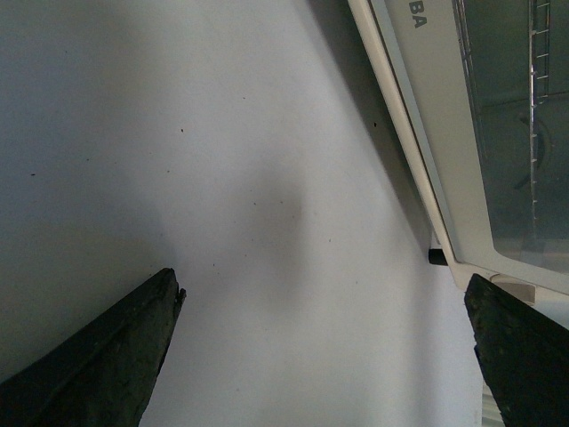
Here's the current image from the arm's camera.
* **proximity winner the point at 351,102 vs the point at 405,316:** the point at 351,102
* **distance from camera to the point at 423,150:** 21.3 cm
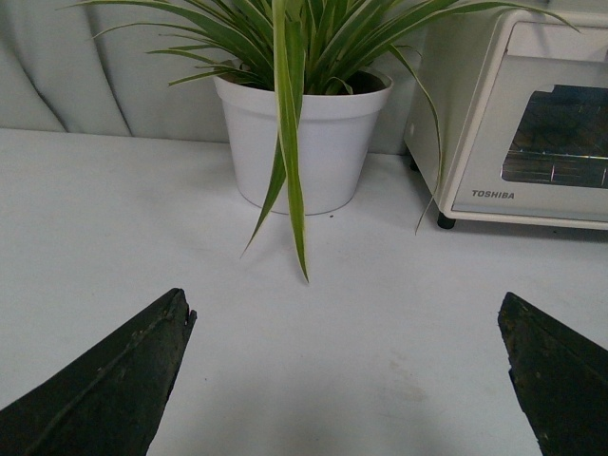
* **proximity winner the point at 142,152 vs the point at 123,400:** the point at 123,400
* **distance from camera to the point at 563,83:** 28.6 cm
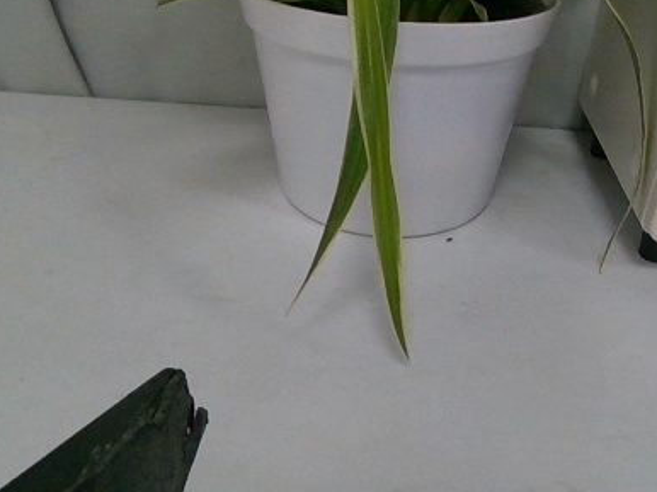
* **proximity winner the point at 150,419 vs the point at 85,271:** the point at 150,419
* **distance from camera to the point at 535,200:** 44.8 cm
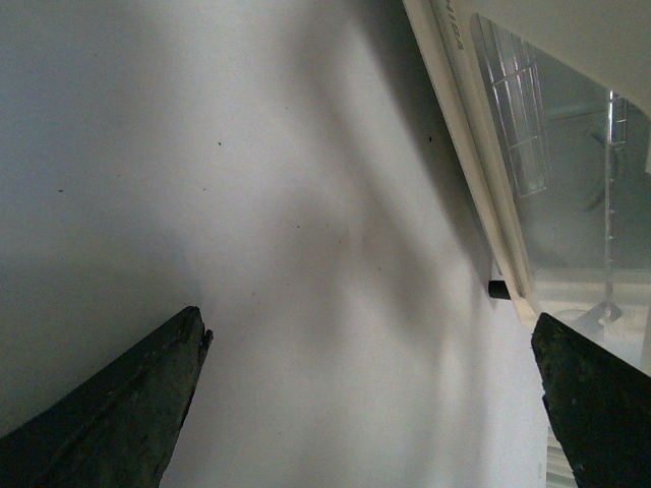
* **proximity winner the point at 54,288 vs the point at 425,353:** the point at 54,288
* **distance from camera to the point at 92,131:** 8.4 cm
